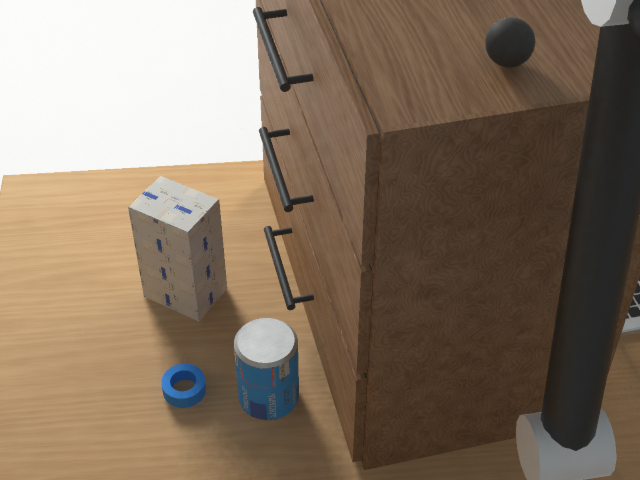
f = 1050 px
Of the can at (267, 368) and the ball at (510, 42), which sits deeper in the scene? The can.
Can you tell me whether the spot at (570, 93) or the spot at (513, 391) is closer to the camera? The spot at (570, 93).
I'd like to know the distance between the box at (179, 247) and the can at (267, 368). Measure in inches. Roughly 7.9 inches.
What's the depth to the box at (179, 247) (inches)? Roughly 50.4 inches.
